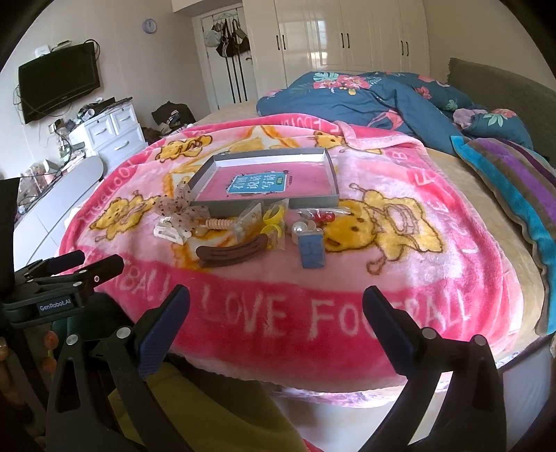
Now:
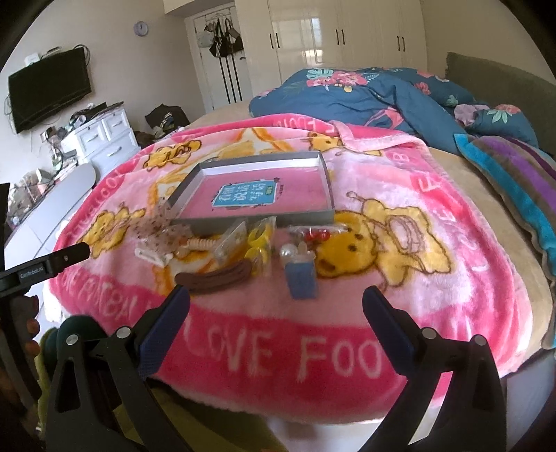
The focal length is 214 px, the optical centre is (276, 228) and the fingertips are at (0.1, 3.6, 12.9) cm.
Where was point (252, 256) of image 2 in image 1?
[268, 232]
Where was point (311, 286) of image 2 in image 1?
[320, 256]
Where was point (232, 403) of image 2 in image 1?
[244, 369]
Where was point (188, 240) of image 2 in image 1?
[206, 220]
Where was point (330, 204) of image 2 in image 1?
[335, 192]
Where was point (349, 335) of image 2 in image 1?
[353, 299]
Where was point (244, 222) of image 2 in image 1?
[260, 204]
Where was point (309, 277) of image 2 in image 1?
[319, 248]
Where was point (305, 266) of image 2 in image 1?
[315, 237]
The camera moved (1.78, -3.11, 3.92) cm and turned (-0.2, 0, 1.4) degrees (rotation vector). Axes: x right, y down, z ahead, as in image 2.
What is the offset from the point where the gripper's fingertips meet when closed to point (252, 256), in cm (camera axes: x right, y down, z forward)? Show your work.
In image 1: (268, 232)
Lens distortion: small
Without the rotation = (268, 232) rotated by (0.2, 0, -1.4) degrees = (268, 231)
Disparity in y = 231 - 256 = -25 px
Pixels from centre = 231 - 228 = 3 px
Depth = (focal length · move down - pixels from centre · move ahead) / disparity = (214 · (-3.11) - 3 · 3.92) / (-25) = (-665.54 - 11.76) / (-25) = -677.3 / (-25) = 27.1 cm
Right of the camera = (x - centre x) · depth / focal length = (252 - 276) · 27.1 / 214 = -3.0 cm
Down from the camera = (y - centre y) · depth / focal length = (256 - 228) · 27.1 / 214 = 3.5 cm
Offset = (right, down, depth) - fingertips = (-3.0, 3.5, 27.1) - (0.1, 3.6, 12.9) = (-3.1, -0.1, 14.2) cm
Would closing now pinch that exact spot? no
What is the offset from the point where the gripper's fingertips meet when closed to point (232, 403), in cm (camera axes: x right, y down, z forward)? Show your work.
In image 1: (244, 369)
Lens distortion: too large to triangulate
Estimated depth ≈ 16.2 cm
Right of the camera ≈ -4.5 cm
Down from the camera ≈ 18.1 cm
Offset = (right, down, depth) - fingertips = (-4.5, 18.1, 16.2) - (0.1, 3.6, 12.9) = (-4.6, 14.5, 3.3) cm
Would closing now pinch that exact spot? no
